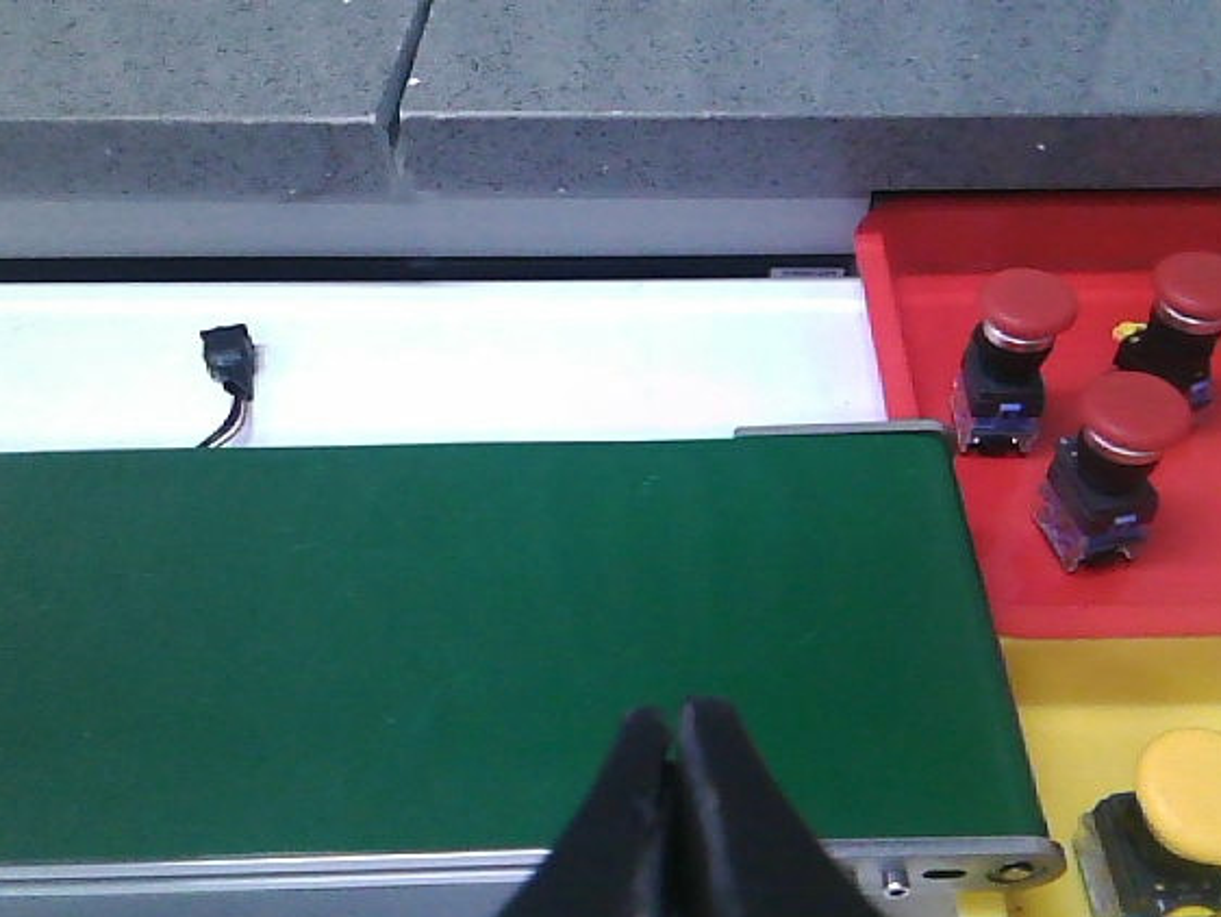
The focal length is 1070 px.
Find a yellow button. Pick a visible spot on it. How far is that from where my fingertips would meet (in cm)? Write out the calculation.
Where the fingertips would meet: pixel (698, 790), depth ≈ 11.7 cm
Yellow button: pixel (1211, 798), depth ≈ 28.5 cm
Ahead = object depth - fingertip depth = 28.5 - 11.7 = 16.8 cm
Right of the fingertips ≈ 13.9 cm
Down from the fingertips ≈ 4.8 cm
Total distance = √(ahead² + right² + down²) = √(16.8² + 13.9² + 4.8²) = 22.3 cm
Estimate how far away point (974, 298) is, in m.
0.530
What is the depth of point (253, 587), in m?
0.342
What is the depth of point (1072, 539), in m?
0.414
